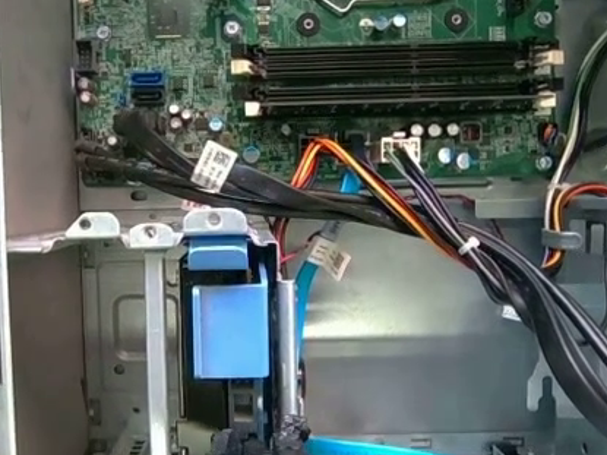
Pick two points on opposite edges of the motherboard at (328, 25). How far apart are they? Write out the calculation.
Real span ≈ 24.4 cm
Edge pixels: (75, 25), (555, 25)
Span in the image = 555 - 75 = 480 px
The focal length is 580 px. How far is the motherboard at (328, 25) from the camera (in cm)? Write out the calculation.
Distance = focal length · real span / span in the image = 580 · 24.4 / 480 = 29.5 cm
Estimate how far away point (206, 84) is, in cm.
29.5
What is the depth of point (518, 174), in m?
0.296
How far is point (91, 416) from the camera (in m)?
0.317
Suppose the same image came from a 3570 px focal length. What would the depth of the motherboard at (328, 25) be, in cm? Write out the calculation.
Distance = focal length · real span / span in the image = 3570 · 24.4 / 480 = 181.5 cm
